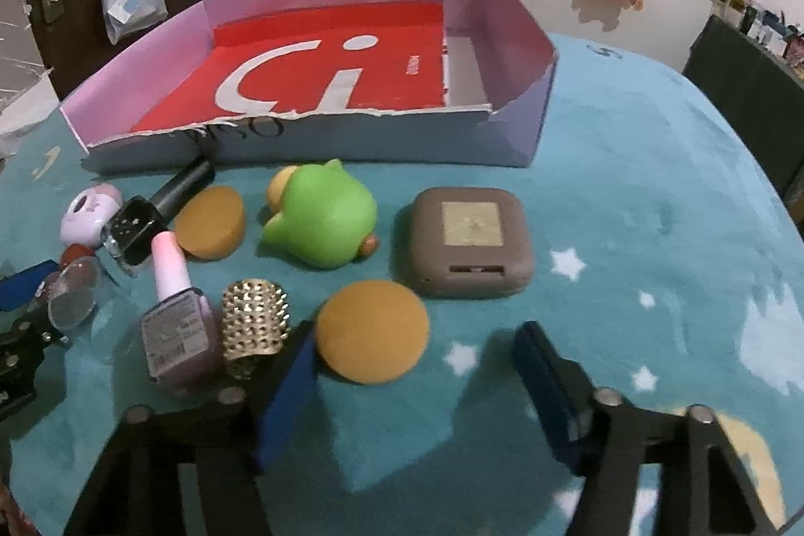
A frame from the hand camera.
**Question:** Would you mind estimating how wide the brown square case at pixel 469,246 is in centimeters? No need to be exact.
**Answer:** 5

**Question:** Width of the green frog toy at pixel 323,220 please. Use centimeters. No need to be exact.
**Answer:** 4

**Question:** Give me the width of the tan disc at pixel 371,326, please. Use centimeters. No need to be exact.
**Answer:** 4

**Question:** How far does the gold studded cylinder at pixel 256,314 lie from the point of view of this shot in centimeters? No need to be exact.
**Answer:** 10

